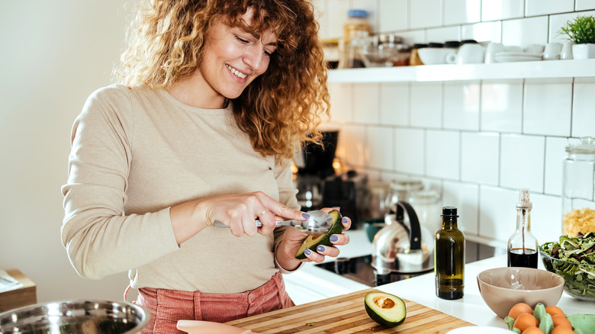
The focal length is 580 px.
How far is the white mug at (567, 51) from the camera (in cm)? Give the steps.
Endpoints: (568, 40), (568, 59)
True span ≈ 4.9 cm
Apparent span = 59 - 40 = 19 px
Depth = focal length · true span / apparent span = 580 · 4.9 / 19 = 149.6 cm
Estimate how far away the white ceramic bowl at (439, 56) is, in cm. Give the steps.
Endpoints: (417, 53), (456, 51)
True span ≈ 12.5 cm
Apparent span = √((456 - 417)² + (53 - 51)²) = 39 px
Depth = focal length · true span / apparent span = 580 · 12.5 / 39 = 185.9 cm
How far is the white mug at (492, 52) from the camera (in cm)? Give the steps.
Endpoints: (491, 42), (491, 63)
True span ≈ 6.1 cm
Apparent span = 63 - 42 = 21 px
Depth = focal length · true span / apparent span = 580 · 6.1 / 21 = 168.5 cm
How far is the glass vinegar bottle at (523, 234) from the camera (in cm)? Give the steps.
Endpoints: (523, 188), (522, 267)
True span ≈ 19.2 cm
Apparent span = √((523 - 522)² + (267 - 188)²) = 79 px
Depth = focal length · true span / apparent span = 580 · 19.2 / 79 = 141.0 cm
